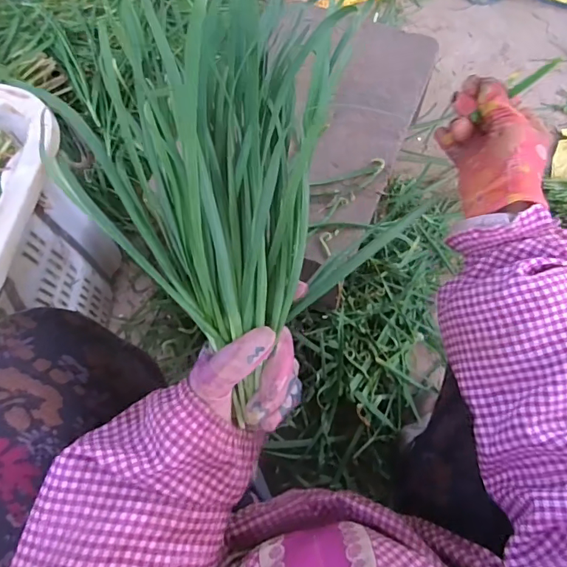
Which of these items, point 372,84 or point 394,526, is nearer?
point 394,526

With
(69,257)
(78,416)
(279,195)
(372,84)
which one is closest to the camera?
(279,195)

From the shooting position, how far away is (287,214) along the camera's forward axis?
315 millimetres

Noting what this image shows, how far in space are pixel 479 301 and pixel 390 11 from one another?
2.934 feet

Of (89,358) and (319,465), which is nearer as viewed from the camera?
(89,358)

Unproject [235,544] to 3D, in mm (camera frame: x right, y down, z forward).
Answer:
(-35, 196, 393)

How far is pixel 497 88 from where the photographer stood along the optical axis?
1.167 feet

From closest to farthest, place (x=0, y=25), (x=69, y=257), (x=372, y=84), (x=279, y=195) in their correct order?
(x=279, y=195)
(x=69, y=257)
(x=372, y=84)
(x=0, y=25)

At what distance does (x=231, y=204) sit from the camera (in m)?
0.313

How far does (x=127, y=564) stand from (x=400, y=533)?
188mm

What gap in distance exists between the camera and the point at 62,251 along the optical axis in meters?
0.555

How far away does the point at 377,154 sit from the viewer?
0.590m

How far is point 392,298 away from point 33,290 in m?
0.487

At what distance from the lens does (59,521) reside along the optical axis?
12.77 inches

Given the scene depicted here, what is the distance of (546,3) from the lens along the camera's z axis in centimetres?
93.8

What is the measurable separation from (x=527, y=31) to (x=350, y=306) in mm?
789

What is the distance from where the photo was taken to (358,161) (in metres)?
0.588

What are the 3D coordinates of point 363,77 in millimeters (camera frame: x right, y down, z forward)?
(125, -322, 638)

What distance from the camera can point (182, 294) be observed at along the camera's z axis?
0.329 m

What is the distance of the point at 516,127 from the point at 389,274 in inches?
15.80

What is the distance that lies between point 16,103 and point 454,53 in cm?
86.3

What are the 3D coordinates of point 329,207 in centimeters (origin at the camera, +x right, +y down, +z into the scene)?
(6.1, -10.3, 56.6)

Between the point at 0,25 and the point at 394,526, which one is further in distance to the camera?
the point at 0,25
